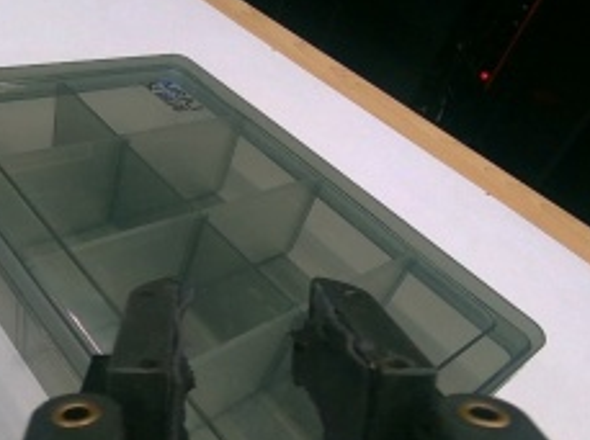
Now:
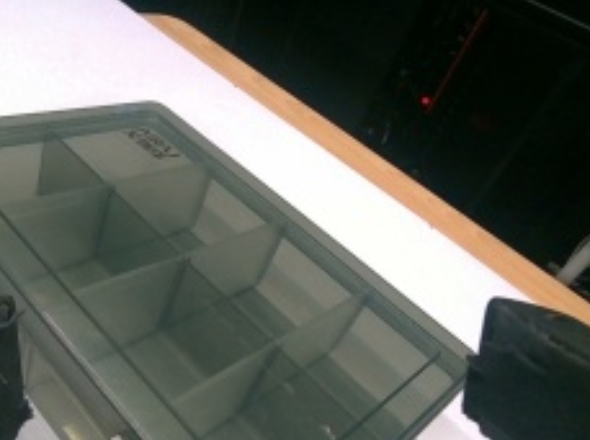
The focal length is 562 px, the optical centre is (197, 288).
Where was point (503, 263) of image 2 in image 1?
[574, 238]
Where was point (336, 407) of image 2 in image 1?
hidden
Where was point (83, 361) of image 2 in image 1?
[74, 322]
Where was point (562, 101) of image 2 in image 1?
out of view
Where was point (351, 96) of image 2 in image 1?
[404, 71]
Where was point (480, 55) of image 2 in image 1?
[547, 23]
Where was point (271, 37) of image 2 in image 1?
[319, 10]
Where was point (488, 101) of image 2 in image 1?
[554, 73]
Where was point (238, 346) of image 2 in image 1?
[260, 313]
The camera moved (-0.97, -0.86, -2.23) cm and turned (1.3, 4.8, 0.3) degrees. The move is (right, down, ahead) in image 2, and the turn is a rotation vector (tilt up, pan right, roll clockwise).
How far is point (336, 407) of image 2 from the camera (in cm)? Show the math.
In image 1: hidden, so can't triangulate
Estimated depth ≈ 17.5 cm
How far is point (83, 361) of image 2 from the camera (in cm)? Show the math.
In image 1: (74, 322)
Lens distortion: small
Without the rotation = (74, 322) rotated by (-1.3, -4.8, -0.3) degrees = (24, 337)
Parallax in x = 24 − 83 = -59 px
Pixels from centre = 24 − 197 = -173 px
Depth = (focal length × move right − pixels from centre × move ahead) ÷ parallax = (562 × (-0.97) − (-173) × (-2.23)) ÷ (-59) = (-545.14 − 385.79) ÷ (-59) = -930.93 ÷ (-59) = 15.8 cm
